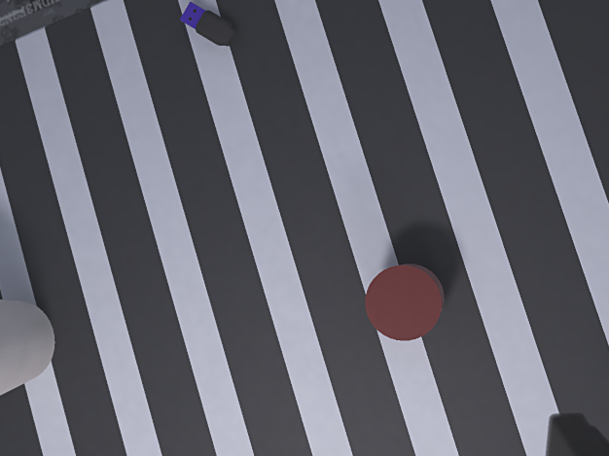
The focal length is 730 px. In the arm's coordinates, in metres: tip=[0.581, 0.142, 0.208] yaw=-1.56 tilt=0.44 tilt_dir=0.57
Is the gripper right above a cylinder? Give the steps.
Cylinder: at (405, 301)
Going straight down, the gripper lands at: (388, 315)
Gap right in the image ≈ 0.008 m
Gap up in the image ≈ 0.007 m
Image right, in the arm's axes = (cos(yaw), sin(yaw)) = (cos(-1.56), sin(-1.56)) = (0.011, -1.000)
Image up, in the arm's axes = (-sin(yaw), cos(yaw)) = (1.000, 0.011)
Move = gap right × image right + gap up × image up = 0.008 × (0.011, -1.000) + 0.007 × (1.000, 0.011) = (0.007, -0.008) m
New position = tip + move = (0.581, 0.142) + (0.007, -0.008) = (0.588, 0.134) m
Length of the move = √(0.007² + (-0.008)²) = 0.011 m
Lined up (within 0.02 m)? 0.011 < 0.02, so yes
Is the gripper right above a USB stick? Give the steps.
USB stick: at (209, 24)
Going straight down, the gripper lands at: (388, 315)
Gap right in the image ≈ -0.097 m
Gap up in the image ≈ 0.164 m
Image right, in the arm's axes = (cos(yaw), sin(yaw)) = (cos(-1.56), sin(-1.56)) = (0.011, -1.000)
Image up, in the arm's axes = (-sin(yaw), cos(yaw)) = (1.000, 0.011)
Move = gap right × image right + gap up × image up = -0.097 × (0.011, -1.000) + 0.164 × (1.000, 0.011) = (0.163, 0.099) m
New position = tip + move = (0.581, 0.142) + (0.163, 0.099) = (0.744, 0.241) m
Length of the move = √(0.163² + 0.099²) = 0.191 m
Lined up (within 0.02 m)? 0.191 ≥ 0.02, so no
